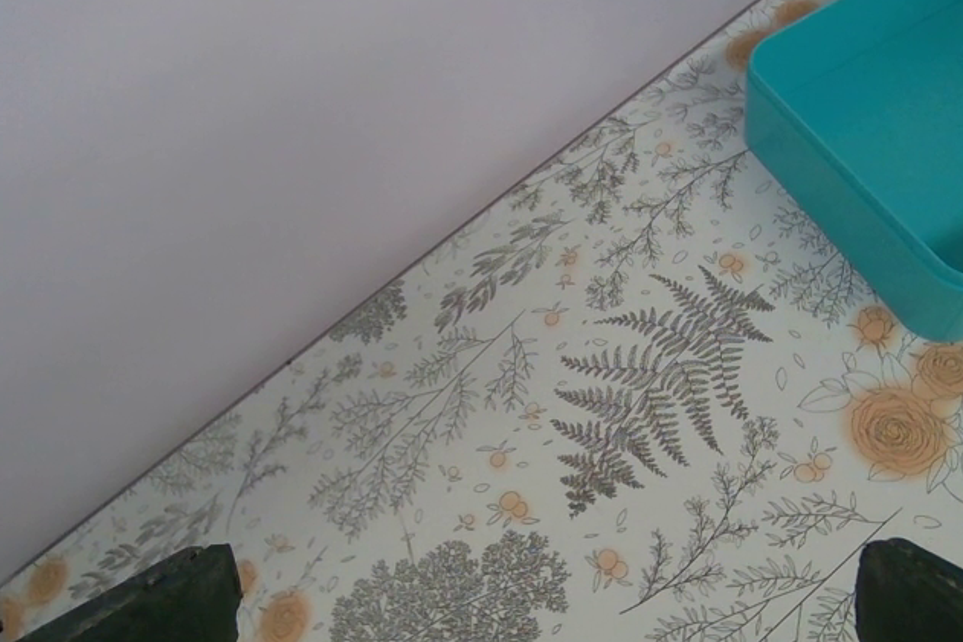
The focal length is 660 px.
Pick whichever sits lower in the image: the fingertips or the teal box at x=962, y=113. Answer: The fingertips.
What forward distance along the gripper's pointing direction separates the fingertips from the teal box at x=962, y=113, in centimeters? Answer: Around 32.5 centimeters.
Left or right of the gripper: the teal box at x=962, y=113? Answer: Right.
